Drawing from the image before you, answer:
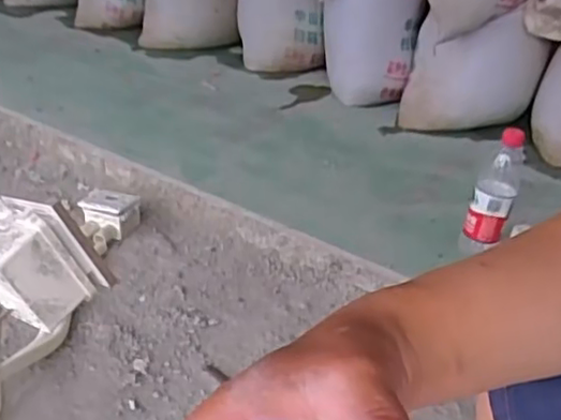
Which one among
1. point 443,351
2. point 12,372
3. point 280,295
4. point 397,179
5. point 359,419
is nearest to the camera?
point 359,419

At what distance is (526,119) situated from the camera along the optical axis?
162.7 centimetres

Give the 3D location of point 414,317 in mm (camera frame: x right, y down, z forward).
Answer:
(61, 49, 316)

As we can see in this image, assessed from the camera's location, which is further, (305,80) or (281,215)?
(305,80)

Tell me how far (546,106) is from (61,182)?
3.359 feet

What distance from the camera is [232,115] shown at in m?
1.578

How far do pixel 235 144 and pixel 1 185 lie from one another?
1.586 ft

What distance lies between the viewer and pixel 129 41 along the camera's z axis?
1969 mm

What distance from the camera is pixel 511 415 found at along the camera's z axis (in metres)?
0.382

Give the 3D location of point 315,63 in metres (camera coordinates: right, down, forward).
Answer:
(0.091, -0.382, 1.871)

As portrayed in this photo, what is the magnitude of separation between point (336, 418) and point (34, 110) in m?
1.441

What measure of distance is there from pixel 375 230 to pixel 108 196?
47.1cm

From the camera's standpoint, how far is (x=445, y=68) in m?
1.502

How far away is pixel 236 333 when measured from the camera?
1.034m

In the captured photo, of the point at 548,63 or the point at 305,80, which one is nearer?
the point at 548,63

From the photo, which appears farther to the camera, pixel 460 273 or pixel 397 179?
pixel 397 179

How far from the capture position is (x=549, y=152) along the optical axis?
1537mm

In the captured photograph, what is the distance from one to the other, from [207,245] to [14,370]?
43.8cm

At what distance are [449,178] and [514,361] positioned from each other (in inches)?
42.91

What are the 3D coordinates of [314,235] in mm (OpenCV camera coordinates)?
(58, 44, 1199)

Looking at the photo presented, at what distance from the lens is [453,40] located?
145.3 cm

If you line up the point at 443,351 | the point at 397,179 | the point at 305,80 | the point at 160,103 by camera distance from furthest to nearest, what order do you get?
1. the point at 305,80
2. the point at 160,103
3. the point at 397,179
4. the point at 443,351

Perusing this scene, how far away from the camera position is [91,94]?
155.0 cm
